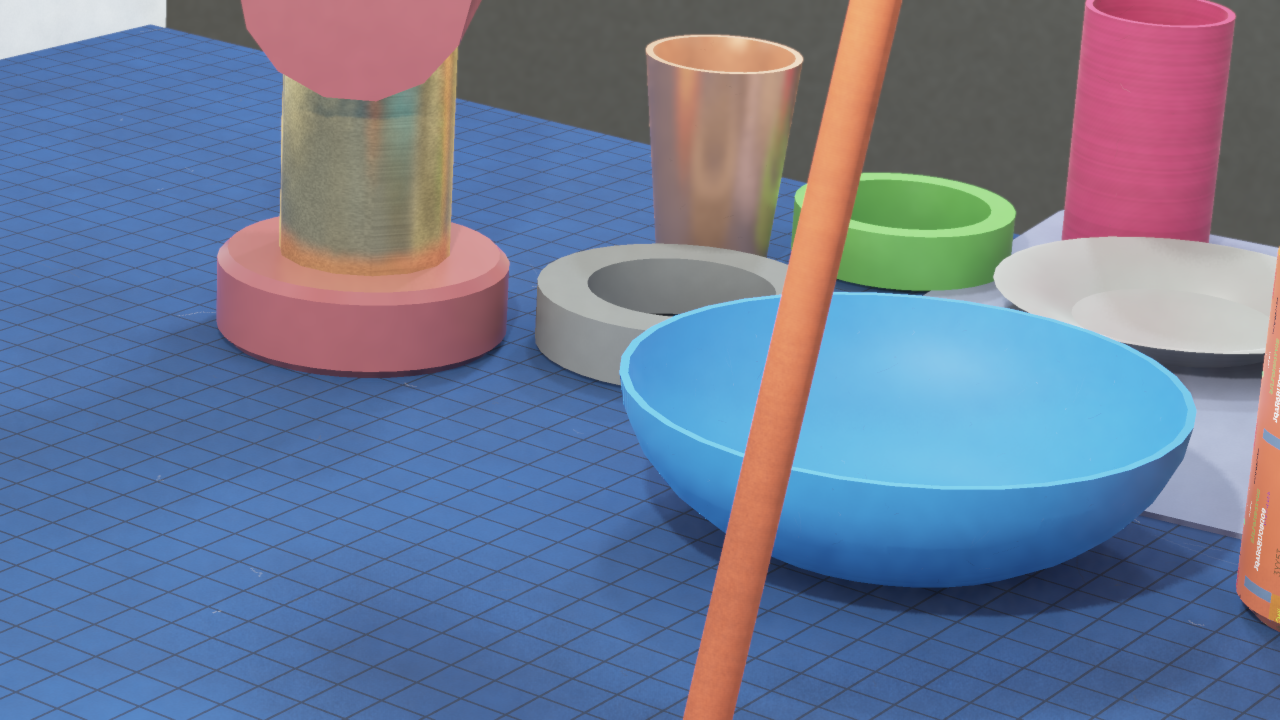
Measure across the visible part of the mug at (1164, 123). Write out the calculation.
Physical span ≈ 6.5 cm
Endpoints: (1074, 114), (1221, 129)
Apparent span = √((1221 - 1074)² + (129 - 114)²) = 148 px
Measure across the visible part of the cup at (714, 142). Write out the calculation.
Physical span ≈ 5.8 cm
Endpoints: (650, 134), (785, 151)
Apparent span = √((785 - 650)² + (151 - 134)²) = 136 px
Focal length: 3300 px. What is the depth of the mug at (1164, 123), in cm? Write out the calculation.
Depth = focal length × physical span / apparent span = 3300 × 6.5 / 148 = 144.9 cm
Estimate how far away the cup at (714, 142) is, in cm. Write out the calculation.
Depth = focal length × physical span / apparent span = 3300 × 5.8 / 136 = 140.7 cm
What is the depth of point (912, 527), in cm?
105.1
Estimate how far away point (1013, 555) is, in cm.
106.9
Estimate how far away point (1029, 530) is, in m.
1.059
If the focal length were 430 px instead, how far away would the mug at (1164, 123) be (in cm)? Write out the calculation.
Depth = focal length × physical span / apparent span = 430 × 6.5 / 148 = 18.9 cm
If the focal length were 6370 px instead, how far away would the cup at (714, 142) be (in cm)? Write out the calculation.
Depth = focal length × physical span / apparent span = 6370 × 5.8 / 136 = 271.7 cm
